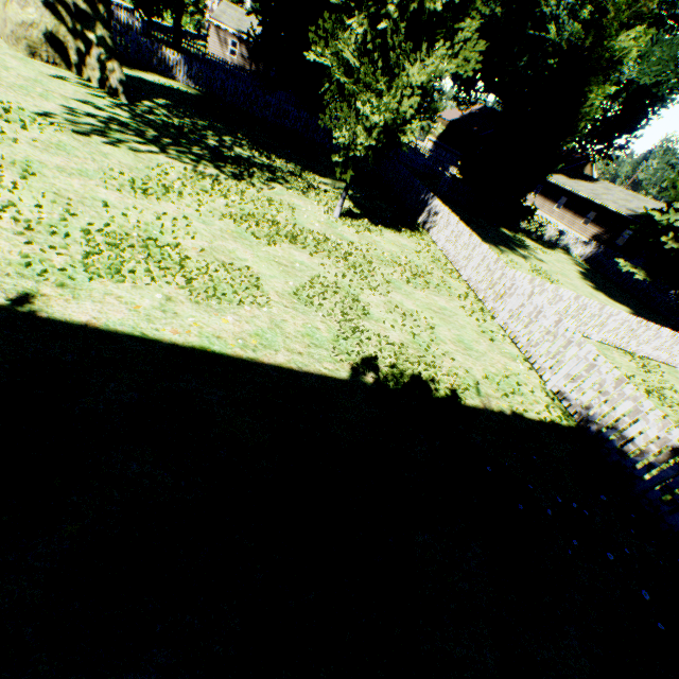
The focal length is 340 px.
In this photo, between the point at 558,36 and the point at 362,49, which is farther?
the point at 558,36

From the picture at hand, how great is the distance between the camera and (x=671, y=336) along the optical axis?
12336 mm

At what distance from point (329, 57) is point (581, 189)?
40.4 m

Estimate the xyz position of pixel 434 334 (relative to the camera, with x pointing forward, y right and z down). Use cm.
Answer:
(763, 213, -11)

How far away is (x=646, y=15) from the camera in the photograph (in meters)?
19.8

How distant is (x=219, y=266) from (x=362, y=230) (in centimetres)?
629

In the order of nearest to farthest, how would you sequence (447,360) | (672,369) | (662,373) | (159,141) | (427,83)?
(447,360) < (427,83) < (159,141) < (662,373) < (672,369)

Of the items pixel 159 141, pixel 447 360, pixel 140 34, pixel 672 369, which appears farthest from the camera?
pixel 140 34

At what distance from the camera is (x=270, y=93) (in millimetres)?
23547

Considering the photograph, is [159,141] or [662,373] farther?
[662,373]

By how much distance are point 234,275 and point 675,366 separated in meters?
17.0

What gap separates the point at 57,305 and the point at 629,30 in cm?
3203

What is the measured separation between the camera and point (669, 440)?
18.1ft

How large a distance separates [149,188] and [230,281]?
365 centimetres

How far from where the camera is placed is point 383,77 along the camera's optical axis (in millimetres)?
8867

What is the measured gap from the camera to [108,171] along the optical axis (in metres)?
7.54

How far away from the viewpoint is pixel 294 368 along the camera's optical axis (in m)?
5.02

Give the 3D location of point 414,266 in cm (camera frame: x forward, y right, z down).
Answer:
(1052, 232, -225)

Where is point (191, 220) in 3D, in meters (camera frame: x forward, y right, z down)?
(7.12, -3.11, -2.50)

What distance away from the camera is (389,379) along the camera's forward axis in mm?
5684

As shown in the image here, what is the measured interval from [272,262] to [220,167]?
6469 millimetres

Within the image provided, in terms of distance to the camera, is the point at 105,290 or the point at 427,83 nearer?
the point at 105,290

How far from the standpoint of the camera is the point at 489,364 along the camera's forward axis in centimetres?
757
